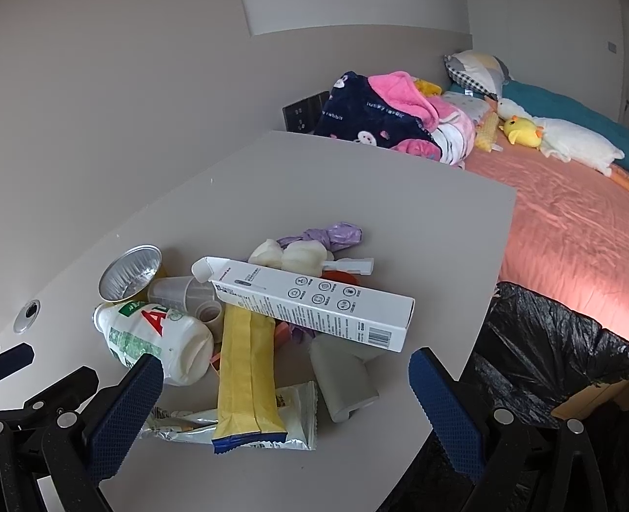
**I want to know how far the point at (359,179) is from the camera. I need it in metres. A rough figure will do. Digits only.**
0.40

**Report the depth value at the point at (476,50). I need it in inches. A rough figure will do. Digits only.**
77

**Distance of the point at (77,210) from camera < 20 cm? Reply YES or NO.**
NO

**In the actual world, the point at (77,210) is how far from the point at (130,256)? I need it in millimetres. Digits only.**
167

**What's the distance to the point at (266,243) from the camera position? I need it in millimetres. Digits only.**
275

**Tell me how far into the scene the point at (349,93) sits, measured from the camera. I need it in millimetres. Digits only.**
600

